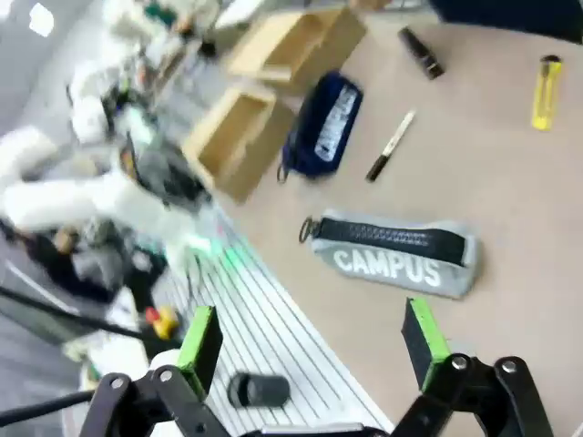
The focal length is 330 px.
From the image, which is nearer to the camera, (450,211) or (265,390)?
(450,211)

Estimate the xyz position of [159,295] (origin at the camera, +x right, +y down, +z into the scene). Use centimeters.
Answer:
(-47.5, 25.6, 111.9)

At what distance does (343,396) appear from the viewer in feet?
1.745

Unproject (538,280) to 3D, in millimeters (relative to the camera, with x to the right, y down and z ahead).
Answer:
(268, 61, 287)

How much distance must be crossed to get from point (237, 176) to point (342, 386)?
1.542ft

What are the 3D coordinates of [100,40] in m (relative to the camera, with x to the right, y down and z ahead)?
(-3.013, -2.905, 4.069)

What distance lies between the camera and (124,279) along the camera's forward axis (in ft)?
7.100

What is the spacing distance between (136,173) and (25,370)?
6.860 feet

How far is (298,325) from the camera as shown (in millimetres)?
679

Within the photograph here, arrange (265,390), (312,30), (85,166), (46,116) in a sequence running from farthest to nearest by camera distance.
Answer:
(46,116), (85,166), (312,30), (265,390)

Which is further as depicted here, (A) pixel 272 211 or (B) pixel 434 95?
(A) pixel 272 211

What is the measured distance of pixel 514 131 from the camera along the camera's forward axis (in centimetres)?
36.4

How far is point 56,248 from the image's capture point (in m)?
2.261

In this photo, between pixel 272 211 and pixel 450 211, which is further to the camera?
pixel 272 211

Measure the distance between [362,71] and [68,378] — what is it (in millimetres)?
3369

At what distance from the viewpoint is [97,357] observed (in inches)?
42.63

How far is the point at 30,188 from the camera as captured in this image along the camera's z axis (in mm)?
662

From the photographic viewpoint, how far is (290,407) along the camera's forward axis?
0.592 m

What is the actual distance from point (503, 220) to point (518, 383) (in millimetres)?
328

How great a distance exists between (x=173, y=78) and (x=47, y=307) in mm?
1977

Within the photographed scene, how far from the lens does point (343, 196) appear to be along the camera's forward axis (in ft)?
1.760

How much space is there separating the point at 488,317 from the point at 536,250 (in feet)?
0.303

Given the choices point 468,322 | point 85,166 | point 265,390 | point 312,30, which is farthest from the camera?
point 85,166
